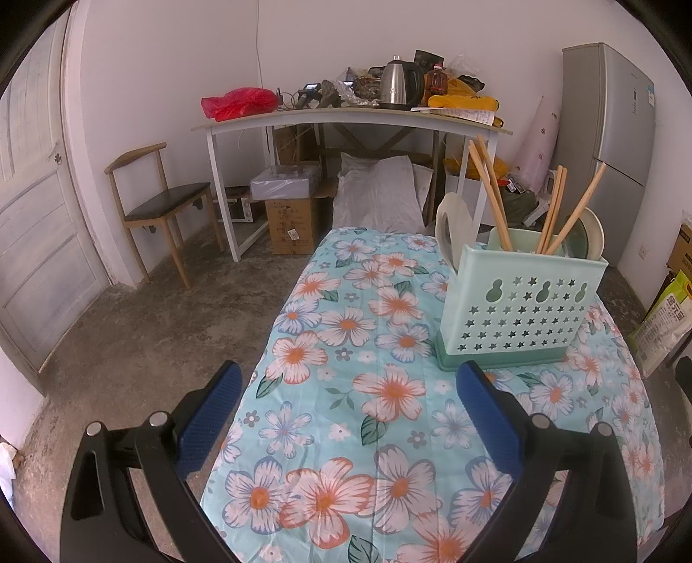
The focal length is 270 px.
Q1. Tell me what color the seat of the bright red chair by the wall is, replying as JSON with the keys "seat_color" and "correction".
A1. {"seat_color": "black", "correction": "The chair by the wall is not bright red; its frame is brown wood."}

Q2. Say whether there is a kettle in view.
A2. Yes, a metallic one.

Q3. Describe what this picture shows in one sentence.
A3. A two-fingered gripper reaches over a table with a flowery cloth and a pale green holder of utensils, in a room with a chair, a cluttered desk and a fridge.

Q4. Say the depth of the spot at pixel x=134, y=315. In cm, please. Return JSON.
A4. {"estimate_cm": 97.8}

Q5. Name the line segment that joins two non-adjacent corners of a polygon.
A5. A diagonal.

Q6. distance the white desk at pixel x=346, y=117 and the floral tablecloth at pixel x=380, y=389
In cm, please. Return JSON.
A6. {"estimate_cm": 82.2}

